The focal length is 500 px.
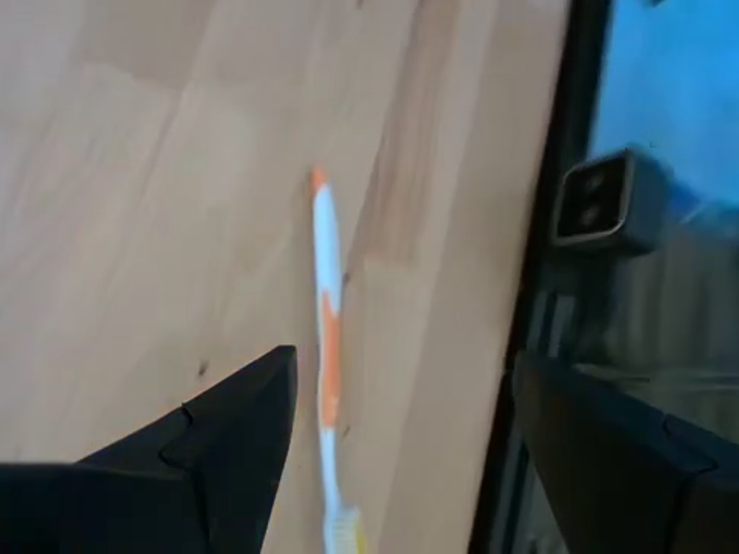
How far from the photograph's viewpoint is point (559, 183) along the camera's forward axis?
28.8 cm

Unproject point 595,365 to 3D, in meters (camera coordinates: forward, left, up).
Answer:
(0.278, -0.125, -0.049)

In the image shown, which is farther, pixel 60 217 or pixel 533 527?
pixel 533 527

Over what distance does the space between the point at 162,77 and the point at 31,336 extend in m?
0.124

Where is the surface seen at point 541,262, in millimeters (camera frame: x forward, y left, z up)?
(276, -94, 8)

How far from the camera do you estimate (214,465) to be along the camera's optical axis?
6.2 centimetres

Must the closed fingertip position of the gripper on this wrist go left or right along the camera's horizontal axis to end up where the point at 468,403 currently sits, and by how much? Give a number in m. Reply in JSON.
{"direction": "right", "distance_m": 0.043}

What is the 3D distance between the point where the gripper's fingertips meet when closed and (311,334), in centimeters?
12.7

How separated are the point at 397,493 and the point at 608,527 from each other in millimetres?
176

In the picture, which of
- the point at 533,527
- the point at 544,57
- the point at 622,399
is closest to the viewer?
the point at 622,399

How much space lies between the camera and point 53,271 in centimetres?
19.6

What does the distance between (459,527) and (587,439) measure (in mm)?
193

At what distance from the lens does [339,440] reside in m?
0.229

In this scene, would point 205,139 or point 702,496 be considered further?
point 205,139

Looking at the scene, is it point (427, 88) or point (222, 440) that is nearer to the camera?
point (222, 440)

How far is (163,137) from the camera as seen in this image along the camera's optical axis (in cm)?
21.9

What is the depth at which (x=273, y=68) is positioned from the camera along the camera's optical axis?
242mm

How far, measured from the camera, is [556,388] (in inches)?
3.45

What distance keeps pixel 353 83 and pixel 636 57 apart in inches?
8.48

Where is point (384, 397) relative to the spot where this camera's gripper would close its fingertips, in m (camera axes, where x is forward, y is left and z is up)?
(0.130, 0.001, -0.038)

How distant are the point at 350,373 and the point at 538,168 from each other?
164mm

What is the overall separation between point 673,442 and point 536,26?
1.000 ft

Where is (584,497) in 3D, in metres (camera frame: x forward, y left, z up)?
(0.079, -0.034, -0.035)

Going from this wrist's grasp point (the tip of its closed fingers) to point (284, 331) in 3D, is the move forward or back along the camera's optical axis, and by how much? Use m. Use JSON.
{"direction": "forward", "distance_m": 0.117}

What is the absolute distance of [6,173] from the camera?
7.69 inches

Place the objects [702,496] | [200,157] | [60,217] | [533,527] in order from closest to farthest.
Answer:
[702,496] → [60,217] → [200,157] → [533,527]

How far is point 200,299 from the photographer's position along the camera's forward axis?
0.215 metres
